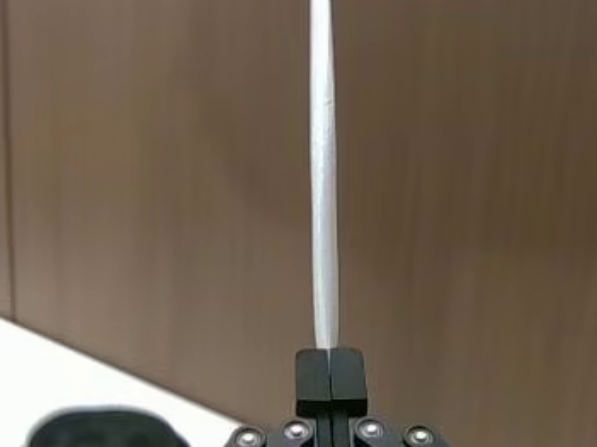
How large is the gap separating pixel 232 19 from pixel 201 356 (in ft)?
0.913

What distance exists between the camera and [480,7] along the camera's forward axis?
37.8 cm

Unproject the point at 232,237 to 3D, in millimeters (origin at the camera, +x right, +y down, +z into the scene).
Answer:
(-52, 11, 520)

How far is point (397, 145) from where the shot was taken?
0.425 m

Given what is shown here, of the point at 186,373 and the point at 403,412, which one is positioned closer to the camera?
the point at 403,412

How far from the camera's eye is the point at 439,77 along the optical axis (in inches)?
15.75

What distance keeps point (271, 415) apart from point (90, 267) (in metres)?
0.225

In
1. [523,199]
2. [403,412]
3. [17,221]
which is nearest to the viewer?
[523,199]

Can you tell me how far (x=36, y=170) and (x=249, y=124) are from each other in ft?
0.874

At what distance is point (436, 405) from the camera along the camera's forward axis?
455mm

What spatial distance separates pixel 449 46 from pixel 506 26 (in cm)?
3.4

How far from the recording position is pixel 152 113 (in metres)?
0.536

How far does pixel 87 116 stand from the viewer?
0.580 metres

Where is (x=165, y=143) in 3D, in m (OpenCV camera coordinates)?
(-0.107, -0.064, 0.535)

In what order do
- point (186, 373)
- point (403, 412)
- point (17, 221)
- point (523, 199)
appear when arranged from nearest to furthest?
point (523, 199)
point (403, 412)
point (186, 373)
point (17, 221)

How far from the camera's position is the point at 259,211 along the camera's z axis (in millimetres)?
499

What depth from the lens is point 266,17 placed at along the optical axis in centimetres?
45.7

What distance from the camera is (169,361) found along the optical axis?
594 millimetres

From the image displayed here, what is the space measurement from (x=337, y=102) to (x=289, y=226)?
99 millimetres

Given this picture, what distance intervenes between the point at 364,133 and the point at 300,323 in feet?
0.510

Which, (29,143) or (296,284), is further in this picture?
(29,143)

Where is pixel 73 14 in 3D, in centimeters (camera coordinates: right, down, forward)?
(-19.0, -17.7, 55.9)
